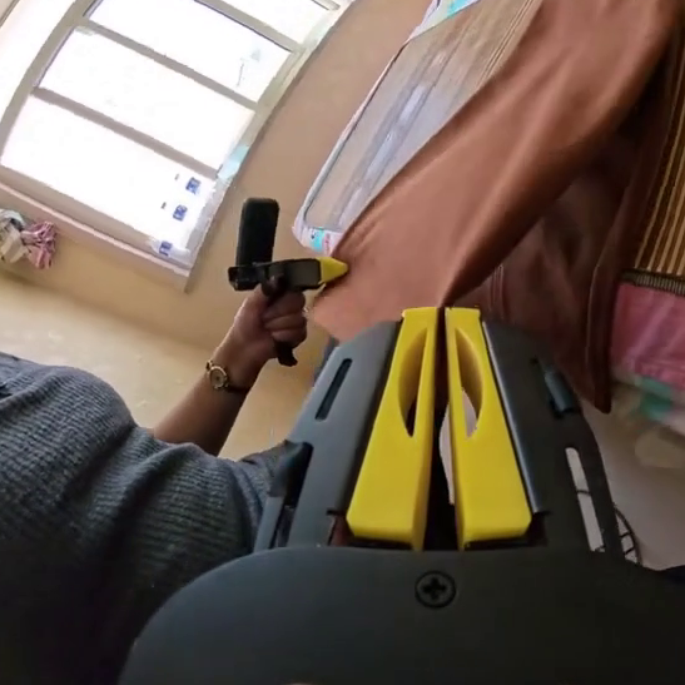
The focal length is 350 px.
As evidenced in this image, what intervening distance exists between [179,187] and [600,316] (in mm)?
1681

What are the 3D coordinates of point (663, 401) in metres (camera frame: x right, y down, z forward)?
(0.213, 0.045, 0.171)

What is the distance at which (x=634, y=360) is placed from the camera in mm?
188

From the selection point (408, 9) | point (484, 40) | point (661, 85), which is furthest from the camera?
point (408, 9)

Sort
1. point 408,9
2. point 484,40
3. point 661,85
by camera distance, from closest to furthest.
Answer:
1. point 661,85
2. point 484,40
3. point 408,9

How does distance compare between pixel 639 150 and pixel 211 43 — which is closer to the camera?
pixel 639 150

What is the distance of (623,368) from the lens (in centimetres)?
19.8

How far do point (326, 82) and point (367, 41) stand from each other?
27.4 cm

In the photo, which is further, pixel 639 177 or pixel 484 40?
pixel 484 40

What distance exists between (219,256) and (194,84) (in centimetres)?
80.7

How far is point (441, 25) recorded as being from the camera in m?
0.739

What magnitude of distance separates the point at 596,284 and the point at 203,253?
5.047 ft

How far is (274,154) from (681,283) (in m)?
1.522

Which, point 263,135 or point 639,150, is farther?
point 263,135

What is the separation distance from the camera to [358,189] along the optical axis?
2.630 ft

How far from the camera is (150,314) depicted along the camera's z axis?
59.44 inches

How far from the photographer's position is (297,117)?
4.359 ft

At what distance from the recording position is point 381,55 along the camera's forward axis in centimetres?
125.4

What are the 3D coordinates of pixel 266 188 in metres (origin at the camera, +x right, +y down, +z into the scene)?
(-0.347, -0.636, 1.421)

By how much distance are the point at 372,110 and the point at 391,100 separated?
0.130 m

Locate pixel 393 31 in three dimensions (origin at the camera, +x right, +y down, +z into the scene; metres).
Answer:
(0.139, -1.392, 1.212)

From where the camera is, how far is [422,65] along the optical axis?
735mm

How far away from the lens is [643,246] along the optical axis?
7.35 inches
